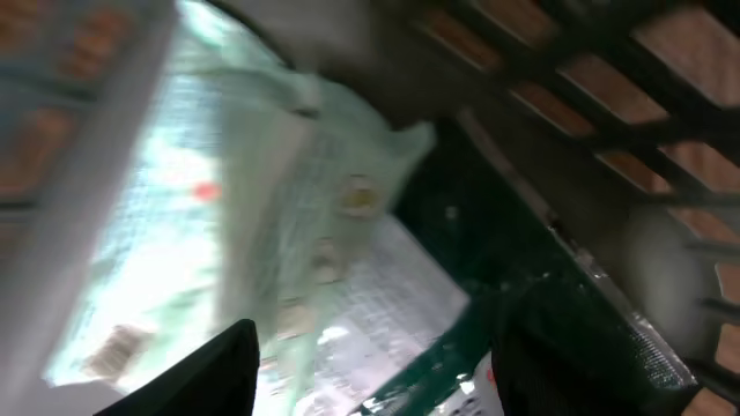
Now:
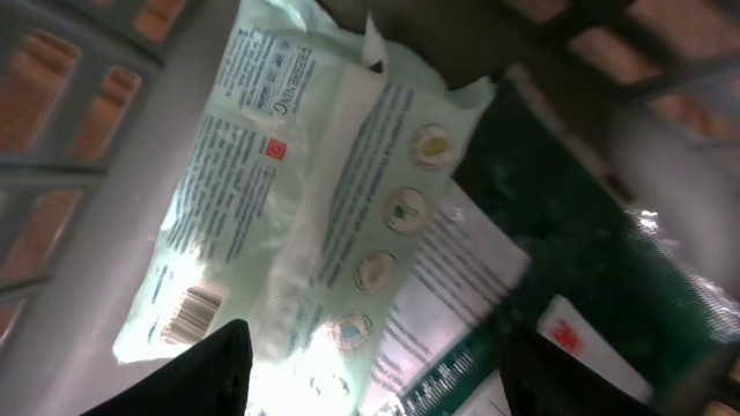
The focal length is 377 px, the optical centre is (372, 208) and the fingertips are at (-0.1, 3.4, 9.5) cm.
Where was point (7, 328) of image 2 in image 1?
out of view
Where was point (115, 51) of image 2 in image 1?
[39, 94]
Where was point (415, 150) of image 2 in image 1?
[340, 201]
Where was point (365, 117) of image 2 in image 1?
[292, 164]
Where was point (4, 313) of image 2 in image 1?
out of view
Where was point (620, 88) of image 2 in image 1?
[567, 137]
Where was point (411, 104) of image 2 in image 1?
[339, 153]
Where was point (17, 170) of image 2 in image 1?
out of view
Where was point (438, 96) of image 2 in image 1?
[371, 144]
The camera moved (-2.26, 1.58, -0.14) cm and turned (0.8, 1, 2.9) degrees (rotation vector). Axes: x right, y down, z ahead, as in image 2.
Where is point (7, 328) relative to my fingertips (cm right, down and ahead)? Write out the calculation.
In image 1: out of view, so can't triangulate
Depth ≈ 10.5 cm
Right of the camera = (x − centre x) × depth ÷ focal length = (7 − 372) × 10.5 ÷ 377 = -10.2 cm
Down from the camera = (y − centre y) × depth ÷ focal length = (328 − 208) × 10.5 ÷ 377 = 3.3 cm
Offset = (right, down, depth) − fingertips = (-10.2, 3.3, 10.5) − (-0.1, 3.4, 9.5) = (-10.1, -0.1, 1.0) cm
Is that point where the fingertips would close? no
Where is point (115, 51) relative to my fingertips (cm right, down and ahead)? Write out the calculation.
In image 1: (39, 94)
Lens distortion: small
Without the rotation = (39, 94) rotated by (-0.8, -1, -2.9) degrees = (23, 115)
Disparity in x = 23 − 115 = -92 px
Pixels from centre = 23 − 372 = -349 px
Depth = (focal length × move right − pixels from centre × move ahead) ÷ disparity = (377 × (-2.26) − (-349) × (-0.14)) ÷ (-92) = (-852.02 − 48.86) ÷ (-92) = -900.88 ÷ (-92) = 9.8 cm
Right of the camera = (x − centre x) × depth ÷ focal length = (115 − 372) × 9.8 ÷ 377 = -6.7 cm
Down from the camera = (y − centre y) × depth ÷ focal length = (51 − 208) × 9.8 ÷ 377 = -4.1 cm
Offset = (right, down, depth) − fingertips = (-6.7, -4.1, 9.8) − (-0.1, 3.4, 9.5) = (-6.6, -7.5, 0.3) cm
Is that point where the fingertips would close? no
